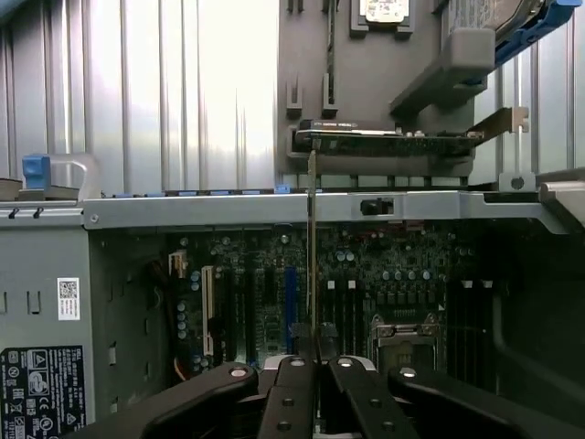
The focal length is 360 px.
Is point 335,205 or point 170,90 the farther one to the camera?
point 170,90

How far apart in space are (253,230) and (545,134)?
1.086 ft

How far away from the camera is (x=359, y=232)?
0.361m

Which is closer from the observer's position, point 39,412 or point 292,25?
point 39,412

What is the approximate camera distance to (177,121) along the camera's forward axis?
0.374m

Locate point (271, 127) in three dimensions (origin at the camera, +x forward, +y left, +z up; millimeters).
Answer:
(375, 20, 100)

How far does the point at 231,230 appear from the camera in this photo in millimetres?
361

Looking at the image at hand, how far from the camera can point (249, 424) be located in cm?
9.5

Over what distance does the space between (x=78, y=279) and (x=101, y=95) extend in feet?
0.789

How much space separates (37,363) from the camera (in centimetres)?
21.4

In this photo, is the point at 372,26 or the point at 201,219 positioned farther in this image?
the point at 372,26

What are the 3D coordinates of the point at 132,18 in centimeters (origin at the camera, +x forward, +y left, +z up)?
(37.2, 16.6, 21.5)

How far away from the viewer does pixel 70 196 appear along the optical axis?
257mm

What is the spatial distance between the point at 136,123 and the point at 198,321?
21.5cm

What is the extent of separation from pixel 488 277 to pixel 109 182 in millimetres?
403

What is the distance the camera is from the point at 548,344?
0.974 ft

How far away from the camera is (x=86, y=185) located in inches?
9.24

